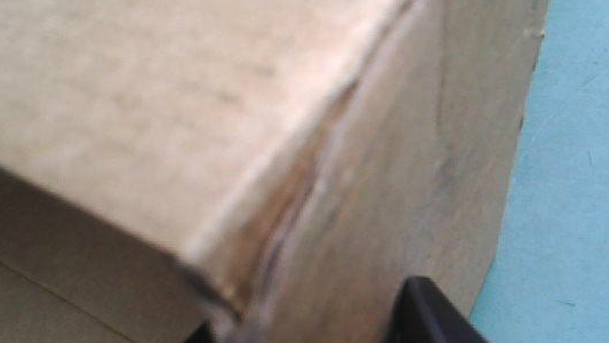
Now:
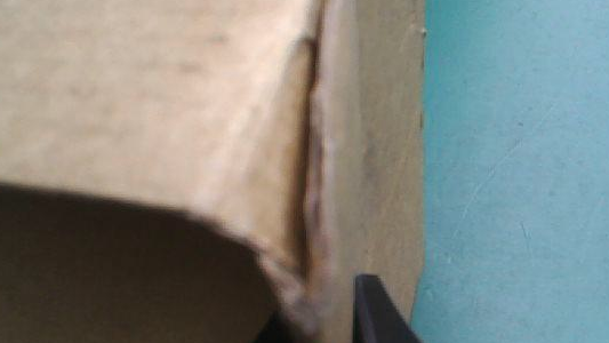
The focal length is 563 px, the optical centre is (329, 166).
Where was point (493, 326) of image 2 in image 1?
[552, 240]
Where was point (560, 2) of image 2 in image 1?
out of view
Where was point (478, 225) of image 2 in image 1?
[545, 152]
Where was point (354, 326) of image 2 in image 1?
on the gripper
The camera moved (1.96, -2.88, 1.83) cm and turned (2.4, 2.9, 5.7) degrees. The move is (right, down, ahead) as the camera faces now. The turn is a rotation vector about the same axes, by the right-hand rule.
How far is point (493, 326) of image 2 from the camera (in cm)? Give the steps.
Match in image 1: (552, 240)
Lens distortion: small
Corrected for the turn = (552, 240) rotated by (-2.4, -2.9, -5.7) degrees = (528, 242)
Shift in y = 242 - 326 = -84 px
Pixels from centre = 242 - 166 = 76 px
Depth = (focal length * move down - pixels from centre * move ahead) / shift = (563 * (-2.88) - 76 * 1.83) / (-84) = (-1621.44 - 139.08) / (-84) = -1760.52 / (-84) = 21.0 cm
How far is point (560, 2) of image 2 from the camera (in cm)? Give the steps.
Match in image 1: out of view, so can't triangulate
Depth by eye ~ 28.3 cm
